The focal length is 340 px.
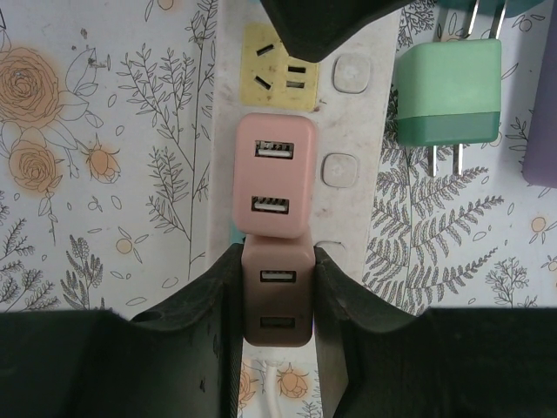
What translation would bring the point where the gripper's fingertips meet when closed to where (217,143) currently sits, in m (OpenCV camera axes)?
(-0.027, -0.049, 0.005)

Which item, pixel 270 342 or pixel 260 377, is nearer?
pixel 270 342

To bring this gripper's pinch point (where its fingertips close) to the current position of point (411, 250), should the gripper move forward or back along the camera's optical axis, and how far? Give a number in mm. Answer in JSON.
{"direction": "forward", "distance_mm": 46}

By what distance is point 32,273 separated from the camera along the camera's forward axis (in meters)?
0.201

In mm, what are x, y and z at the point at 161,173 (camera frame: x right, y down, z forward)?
(-63, -20, 188)

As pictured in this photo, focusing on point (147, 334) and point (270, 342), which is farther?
point (270, 342)

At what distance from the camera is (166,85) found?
17.8cm

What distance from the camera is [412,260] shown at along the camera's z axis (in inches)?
7.74

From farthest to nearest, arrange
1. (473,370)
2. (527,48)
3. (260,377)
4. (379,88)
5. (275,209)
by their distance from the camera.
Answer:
(260,377) > (527,48) > (379,88) > (275,209) > (473,370)

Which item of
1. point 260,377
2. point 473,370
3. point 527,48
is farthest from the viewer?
point 260,377

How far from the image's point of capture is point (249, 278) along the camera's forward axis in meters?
0.120

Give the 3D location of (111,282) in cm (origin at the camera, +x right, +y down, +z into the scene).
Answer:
(-9.7, 4.3, 20.2)

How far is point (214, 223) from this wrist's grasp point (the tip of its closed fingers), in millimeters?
35

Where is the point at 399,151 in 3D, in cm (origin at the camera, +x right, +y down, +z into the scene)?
(6.7, -3.2, 18.4)

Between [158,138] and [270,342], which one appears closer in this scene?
[270,342]

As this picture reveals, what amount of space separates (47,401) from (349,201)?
140 millimetres

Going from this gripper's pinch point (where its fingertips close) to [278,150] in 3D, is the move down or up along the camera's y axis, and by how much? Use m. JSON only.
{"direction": "up", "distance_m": 0.038}

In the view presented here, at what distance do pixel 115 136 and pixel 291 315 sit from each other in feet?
0.445

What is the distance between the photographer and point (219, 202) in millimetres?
159

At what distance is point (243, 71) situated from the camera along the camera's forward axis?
0.483 ft

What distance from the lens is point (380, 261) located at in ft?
0.646

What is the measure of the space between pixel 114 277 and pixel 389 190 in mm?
167

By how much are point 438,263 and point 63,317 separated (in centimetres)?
20.1

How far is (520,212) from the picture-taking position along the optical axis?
190mm

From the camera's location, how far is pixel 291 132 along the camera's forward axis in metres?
0.106

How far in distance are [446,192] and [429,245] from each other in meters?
0.031

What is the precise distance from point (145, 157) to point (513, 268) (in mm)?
220
